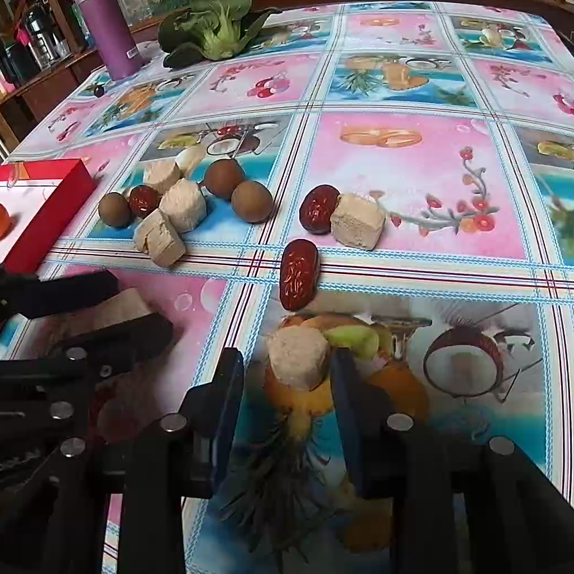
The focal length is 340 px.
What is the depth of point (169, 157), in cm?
24.7
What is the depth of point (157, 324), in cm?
13.2
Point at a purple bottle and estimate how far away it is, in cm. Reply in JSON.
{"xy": [111, 43], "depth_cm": 40.7}
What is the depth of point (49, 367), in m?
0.085
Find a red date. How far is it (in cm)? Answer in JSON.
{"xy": [301, 254], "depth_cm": 14.6}
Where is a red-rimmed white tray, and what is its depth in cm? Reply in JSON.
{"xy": [40, 194], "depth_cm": 26.2}
